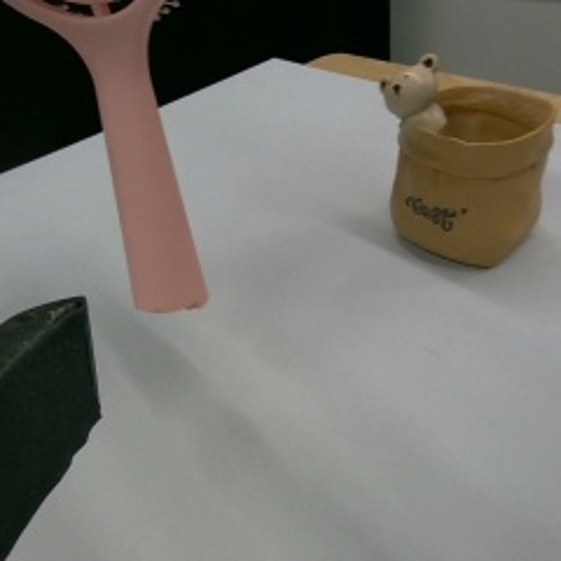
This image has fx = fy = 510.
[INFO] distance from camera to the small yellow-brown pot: 24.7 centimetres
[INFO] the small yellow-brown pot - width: 7.3 centimetres
